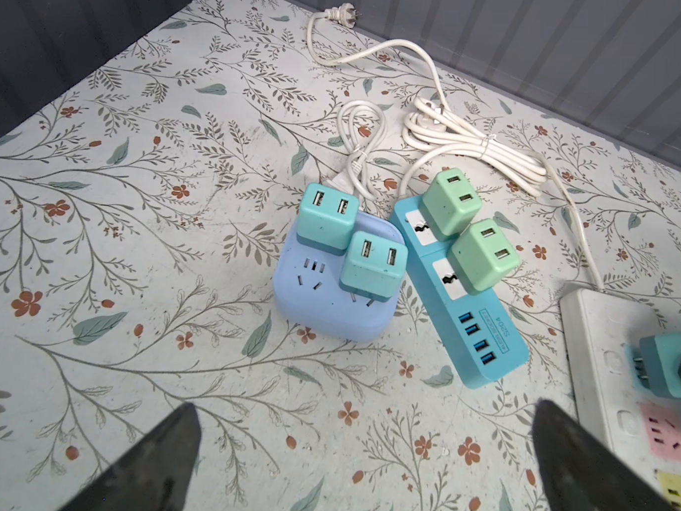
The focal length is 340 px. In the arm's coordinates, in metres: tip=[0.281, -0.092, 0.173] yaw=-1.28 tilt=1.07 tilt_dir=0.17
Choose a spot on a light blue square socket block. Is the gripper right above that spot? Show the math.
Light blue square socket block: pixel (376, 257)
Where the gripper would land: (311, 452)
Offset right in the image ≈ 0.029 m
Offset up in the image ≈ 0.100 m
Image right, in the arm's axes = (cos(yaw), sin(yaw)) = (cos(-1.28), sin(-1.28)) = (0.287, -0.958)
Image up, in the arm's axes = (-sin(yaw), cos(yaw)) = (0.958, 0.287)
Move = offset right × image right + offset up × image up = 0.029 × (0.287, -0.958) + 0.100 × (0.958, 0.287) = (0.104, 0.001) m
Goal = tip + move = (0.281, -0.092) + (0.104, 0.001) = (0.385, -0.091) m
Length of the move = √(0.104² + 0.001²) = 0.104 m
Lined up (within 0.02 m)? 0.104 ≥ 0.02, so no
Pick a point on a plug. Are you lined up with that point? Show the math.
Plug: pixel (326, 207)
Where the gripper would land: (311, 452)
Offset right in the image ≈ -0.007 m (as if seen from straight overhead; perspective puts the point's pixel right of the landing spot)
Offset up in the image ≈ 0.133 m
Image right, in the arm's axes = (cos(yaw), sin(yaw)) = (cos(-1.28), sin(-1.28)) = (0.287, -0.958)
Image up, in the arm's axes = (-sin(yaw), cos(yaw)) = (0.958, 0.287)
Move = offset right × image right + offset up × image up = -0.007 × (0.287, -0.958) + 0.133 × (0.958, 0.287) = (0.125, 0.045) m
Goal = tip + move = (0.281, -0.092) + (0.125, 0.045) = (0.406, -0.047) m
Length of the move = √(0.125² + 0.045²) = 0.133 m
Lined up (within 0.02 m)? 0.133 ≥ 0.02, so no
